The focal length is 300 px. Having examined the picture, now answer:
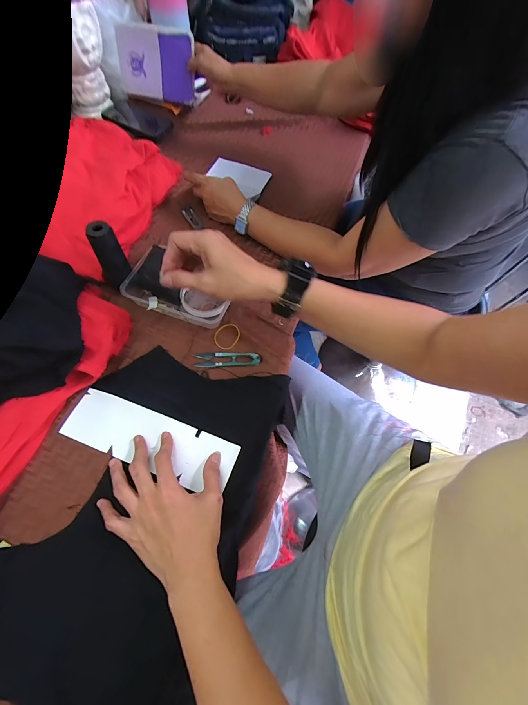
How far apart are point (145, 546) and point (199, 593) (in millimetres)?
78

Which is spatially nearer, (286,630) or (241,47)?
(286,630)

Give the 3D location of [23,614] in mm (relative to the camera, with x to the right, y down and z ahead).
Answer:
(-241, 261, 304)

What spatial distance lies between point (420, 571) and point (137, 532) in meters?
0.283

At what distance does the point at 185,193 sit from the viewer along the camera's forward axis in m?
0.658

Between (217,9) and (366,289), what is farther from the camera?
(217,9)

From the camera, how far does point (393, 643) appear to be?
27.4 centimetres

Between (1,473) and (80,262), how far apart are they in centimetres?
34.0

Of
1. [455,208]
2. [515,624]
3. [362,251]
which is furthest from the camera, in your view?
[362,251]

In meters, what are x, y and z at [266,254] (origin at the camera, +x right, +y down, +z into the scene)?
(0.006, -0.189, 0.586)

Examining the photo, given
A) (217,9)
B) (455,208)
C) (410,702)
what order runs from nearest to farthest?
(410,702)
(455,208)
(217,9)

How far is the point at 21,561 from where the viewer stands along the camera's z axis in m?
0.332

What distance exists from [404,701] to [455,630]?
0.368 feet

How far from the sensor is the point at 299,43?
2.541 ft

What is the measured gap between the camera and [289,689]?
36.6 centimetres

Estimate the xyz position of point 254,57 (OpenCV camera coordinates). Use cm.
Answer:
(-2.6, -82.2, 84.7)

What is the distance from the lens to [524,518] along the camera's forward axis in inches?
7.98

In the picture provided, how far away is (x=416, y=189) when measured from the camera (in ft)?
1.266

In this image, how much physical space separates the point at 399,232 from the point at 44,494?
57.1 cm

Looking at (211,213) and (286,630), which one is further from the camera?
(211,213)

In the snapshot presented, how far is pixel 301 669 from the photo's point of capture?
371 millimetres

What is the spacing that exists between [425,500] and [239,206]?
53.8 centimetres

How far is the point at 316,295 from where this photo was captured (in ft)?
1.107
